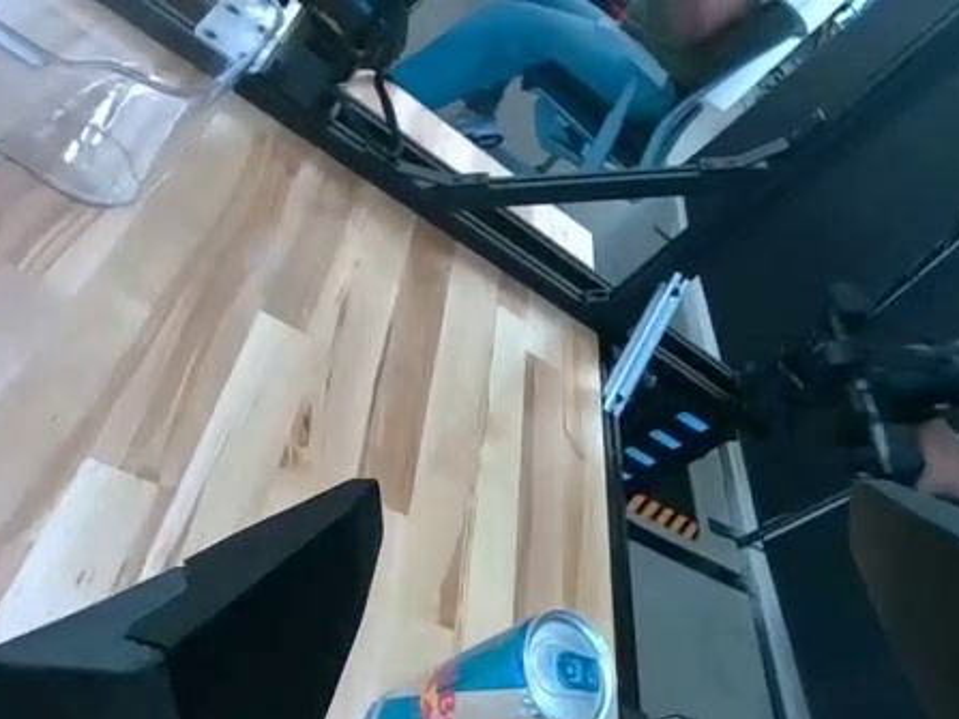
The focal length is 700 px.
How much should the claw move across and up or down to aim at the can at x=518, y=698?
2.9 centimetres left, then 15.9 centimetres down.
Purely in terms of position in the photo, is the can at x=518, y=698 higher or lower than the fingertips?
Lower.
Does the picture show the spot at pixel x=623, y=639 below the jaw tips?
Yes.
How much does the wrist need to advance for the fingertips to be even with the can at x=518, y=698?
Roughly 12.7 centimetres.
